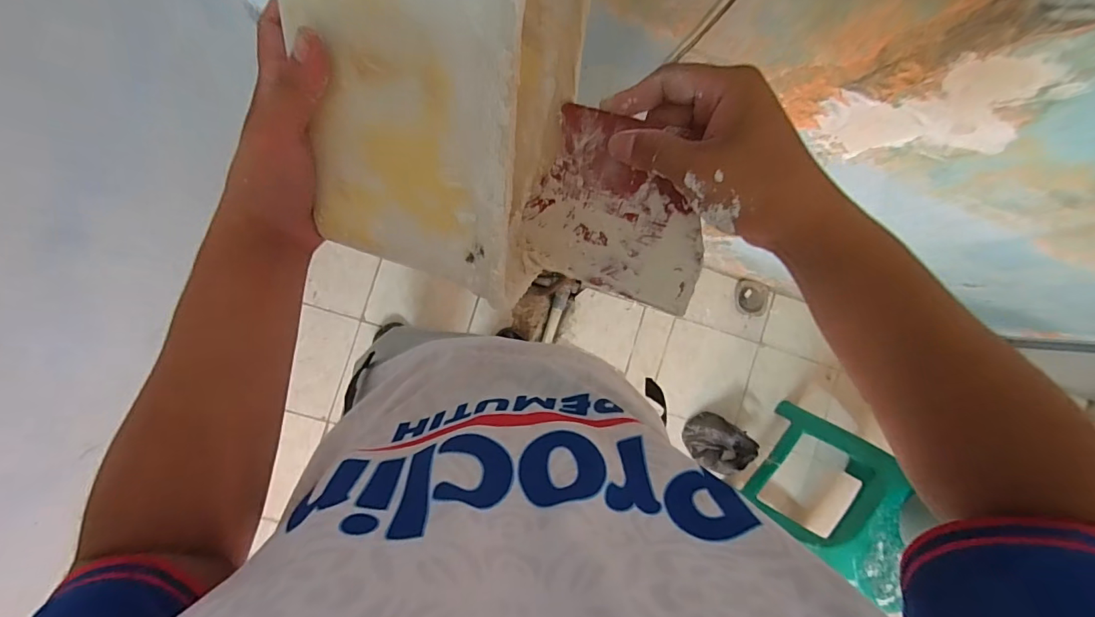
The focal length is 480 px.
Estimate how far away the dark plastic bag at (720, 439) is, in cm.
149.7
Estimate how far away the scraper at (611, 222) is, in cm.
30.8
